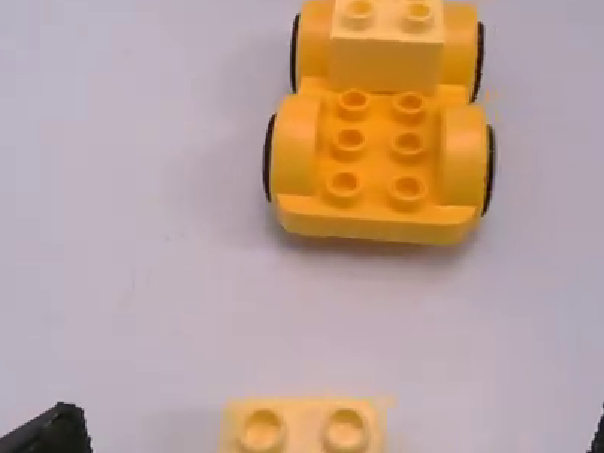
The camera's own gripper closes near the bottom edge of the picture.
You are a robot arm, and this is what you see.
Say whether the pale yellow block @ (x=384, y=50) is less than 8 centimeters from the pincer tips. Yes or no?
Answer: No.
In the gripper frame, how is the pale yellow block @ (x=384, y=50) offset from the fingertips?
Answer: Right: 1.2 centimeters / up: 4.4 centimeters / forward: 9.8 centimeters.
